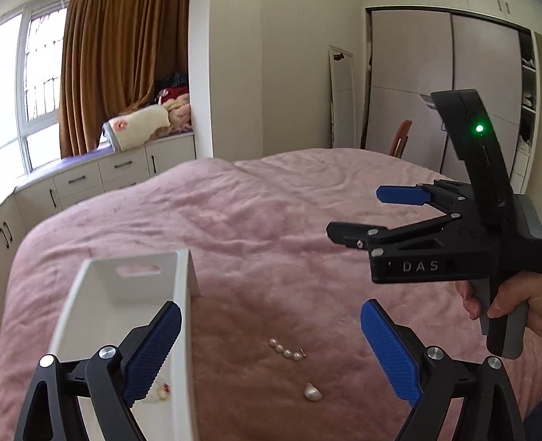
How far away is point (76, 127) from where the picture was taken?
52.62 inches

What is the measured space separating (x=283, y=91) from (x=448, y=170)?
5.368ft

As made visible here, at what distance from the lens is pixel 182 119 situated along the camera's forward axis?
5.163ft

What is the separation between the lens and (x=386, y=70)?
1.929 metres

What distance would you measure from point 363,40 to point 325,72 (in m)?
0.778

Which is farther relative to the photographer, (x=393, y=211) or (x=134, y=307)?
(x=393, y=211)

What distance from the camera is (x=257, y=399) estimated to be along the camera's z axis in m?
0.237

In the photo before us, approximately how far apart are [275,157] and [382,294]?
919mm

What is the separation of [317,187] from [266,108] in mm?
1200

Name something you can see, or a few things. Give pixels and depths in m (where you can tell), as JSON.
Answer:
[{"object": "wardrobe", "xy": [463, 84]}, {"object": "chair", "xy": [400, 135], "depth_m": 1.396}, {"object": "white box", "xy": [181, 359], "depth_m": 0.192}]

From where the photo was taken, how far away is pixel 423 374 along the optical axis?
60 millimetres

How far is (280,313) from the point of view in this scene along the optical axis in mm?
352

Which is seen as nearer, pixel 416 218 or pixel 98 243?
pixel 98 243

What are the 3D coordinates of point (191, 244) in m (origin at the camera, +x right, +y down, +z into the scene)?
(-0.172, 0.050, 0.501)

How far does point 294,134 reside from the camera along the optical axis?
1.946m

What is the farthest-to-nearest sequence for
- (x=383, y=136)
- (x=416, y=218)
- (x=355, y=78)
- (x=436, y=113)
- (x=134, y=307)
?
(x=383, y=136) → (x=355, y=78) → (x=436, y=113) → (x=416, y=218) → (x=134, y=307)

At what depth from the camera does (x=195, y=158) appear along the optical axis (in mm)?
1728

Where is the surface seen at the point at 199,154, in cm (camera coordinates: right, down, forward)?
(-52.4, -49.0, 167.6)
